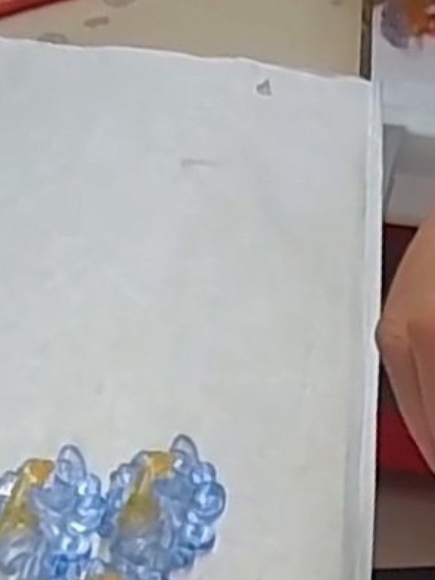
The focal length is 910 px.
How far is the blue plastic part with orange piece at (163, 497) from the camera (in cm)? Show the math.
Edge pixels: (176, 438), (175, 572)
Actual size: about 3.6 cm
Size in the image = sqrt((176 - 175)^2 + (572 - 438)^2) = 134 px
Distance = focal length * actual size / size in the image = 910 * 3.6 / 134 = 24.4 cm
